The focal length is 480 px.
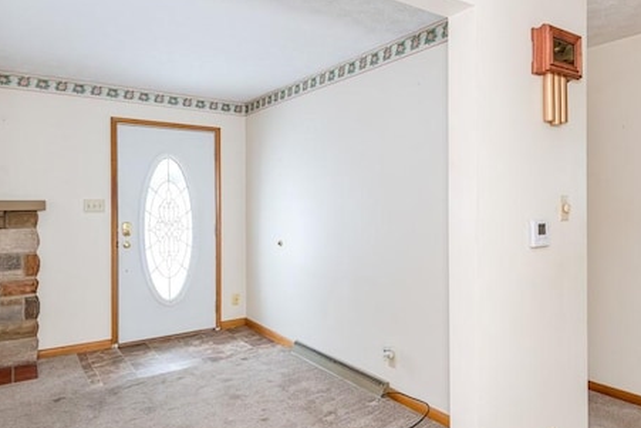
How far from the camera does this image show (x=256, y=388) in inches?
129

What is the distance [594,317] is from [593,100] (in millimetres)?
1444

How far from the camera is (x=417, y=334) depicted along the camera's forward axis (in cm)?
291

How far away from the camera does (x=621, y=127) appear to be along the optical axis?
114 inches

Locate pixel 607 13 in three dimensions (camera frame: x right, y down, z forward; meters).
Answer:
(1.55, -1.08, 2.46)

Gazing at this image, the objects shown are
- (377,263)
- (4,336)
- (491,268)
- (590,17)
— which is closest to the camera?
(491,268)

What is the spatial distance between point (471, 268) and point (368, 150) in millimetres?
1695

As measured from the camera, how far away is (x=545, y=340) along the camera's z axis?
1.90 m

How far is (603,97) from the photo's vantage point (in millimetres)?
2980

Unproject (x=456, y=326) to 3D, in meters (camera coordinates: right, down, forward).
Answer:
(0.51, 0.42, 1.74)

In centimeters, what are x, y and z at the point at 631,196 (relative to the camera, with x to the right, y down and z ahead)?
(196, -11, 287)

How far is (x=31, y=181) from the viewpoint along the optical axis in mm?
3986

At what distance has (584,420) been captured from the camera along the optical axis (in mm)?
2093

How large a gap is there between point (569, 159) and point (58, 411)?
10.5 feet

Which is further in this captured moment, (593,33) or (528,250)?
(593,33)

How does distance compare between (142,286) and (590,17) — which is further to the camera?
(142,286)

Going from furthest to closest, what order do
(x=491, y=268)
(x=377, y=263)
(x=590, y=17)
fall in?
(x=377, y=263) > (x=590, y=17) > (x=491, y=268)

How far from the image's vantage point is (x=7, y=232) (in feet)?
12.5

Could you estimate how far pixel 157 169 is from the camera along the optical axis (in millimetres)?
4484

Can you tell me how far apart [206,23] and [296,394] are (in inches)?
92.8

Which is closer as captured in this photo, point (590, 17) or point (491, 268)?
point (491, 268)

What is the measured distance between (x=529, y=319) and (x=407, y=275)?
1.17 meters

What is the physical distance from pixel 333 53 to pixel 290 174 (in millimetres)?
1216
